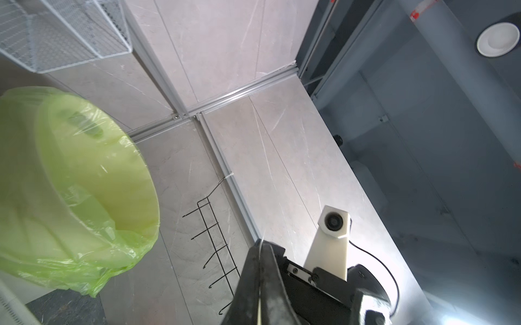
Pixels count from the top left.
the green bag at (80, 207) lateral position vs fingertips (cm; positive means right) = -20
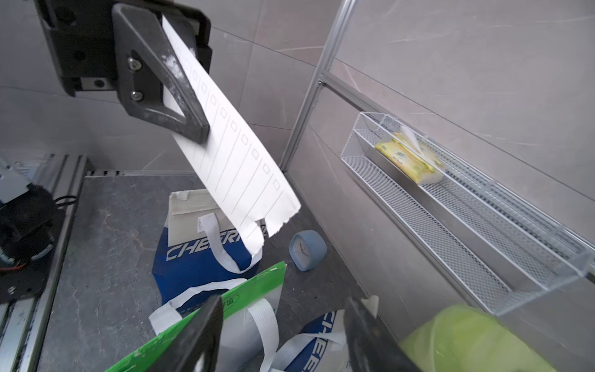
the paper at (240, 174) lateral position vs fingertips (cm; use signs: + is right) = -3
